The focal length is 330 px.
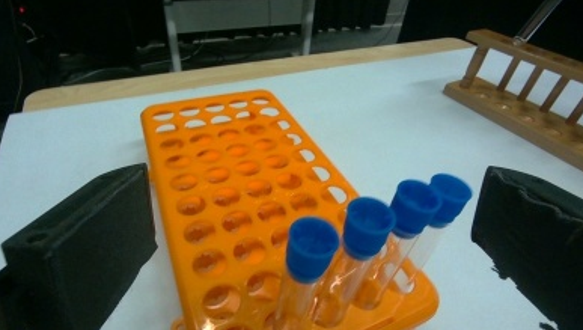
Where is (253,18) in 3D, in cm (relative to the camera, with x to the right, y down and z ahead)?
(-20.6, -79.5, 177.0)

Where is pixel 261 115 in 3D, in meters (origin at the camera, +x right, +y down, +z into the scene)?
(-0.027, -0.044, 0.291)

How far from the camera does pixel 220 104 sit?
11.93 inches

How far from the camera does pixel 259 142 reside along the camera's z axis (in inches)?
10.31

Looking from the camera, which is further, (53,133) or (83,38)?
(83,38)

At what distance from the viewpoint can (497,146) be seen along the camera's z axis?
1.213 feet

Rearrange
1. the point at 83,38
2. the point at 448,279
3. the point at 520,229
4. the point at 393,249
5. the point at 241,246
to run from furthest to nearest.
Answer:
the point at 83,38 → the point at 448,279 → the point at 241,246 → the point at 393,249 → the point at 520,229

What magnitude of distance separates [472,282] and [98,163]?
0.323 metres

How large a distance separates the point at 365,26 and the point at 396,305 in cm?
275.8

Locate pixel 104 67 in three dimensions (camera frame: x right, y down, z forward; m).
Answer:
(-1.016, -0.532, 1.739)

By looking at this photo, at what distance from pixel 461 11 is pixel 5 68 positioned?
1694 mm

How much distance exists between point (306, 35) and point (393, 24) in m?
1.259

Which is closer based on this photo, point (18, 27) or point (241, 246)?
point (241, 246)

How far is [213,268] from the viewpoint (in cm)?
17.2

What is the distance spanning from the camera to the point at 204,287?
6.36 inches

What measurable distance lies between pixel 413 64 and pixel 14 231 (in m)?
0.548

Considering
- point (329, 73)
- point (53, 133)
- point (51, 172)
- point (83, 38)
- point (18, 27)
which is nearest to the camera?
point (51, 172)

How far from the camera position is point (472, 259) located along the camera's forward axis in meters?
0.249

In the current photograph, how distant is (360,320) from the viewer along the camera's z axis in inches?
6.15

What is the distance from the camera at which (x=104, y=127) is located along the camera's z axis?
338 millimetres

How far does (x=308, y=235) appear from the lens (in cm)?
10.8

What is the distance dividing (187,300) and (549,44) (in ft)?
4.211

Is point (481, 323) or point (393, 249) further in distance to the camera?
point (481, 323)
